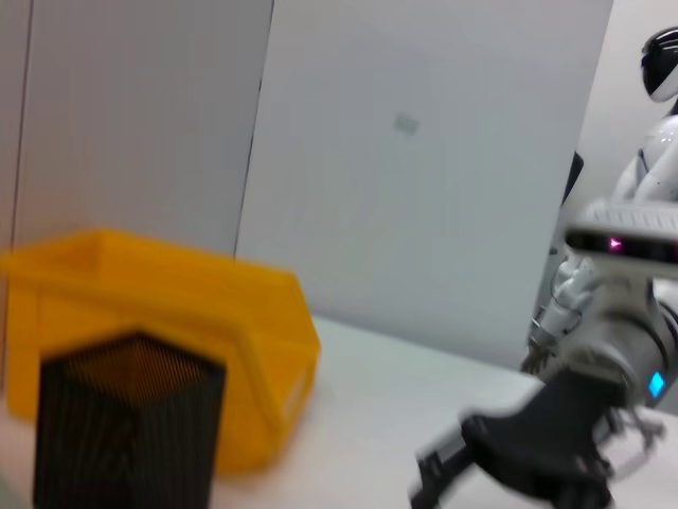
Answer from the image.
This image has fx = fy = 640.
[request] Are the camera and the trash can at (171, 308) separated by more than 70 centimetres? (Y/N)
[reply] N
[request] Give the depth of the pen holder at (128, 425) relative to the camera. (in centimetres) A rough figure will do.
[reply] 32 centimetres
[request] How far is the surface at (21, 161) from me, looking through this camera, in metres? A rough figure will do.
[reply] 0.48 metres
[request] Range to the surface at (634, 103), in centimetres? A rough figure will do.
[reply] 236 centimetres
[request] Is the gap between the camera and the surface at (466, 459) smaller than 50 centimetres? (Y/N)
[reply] Y
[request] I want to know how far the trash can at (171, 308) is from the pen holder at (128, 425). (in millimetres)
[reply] 124 millimetres
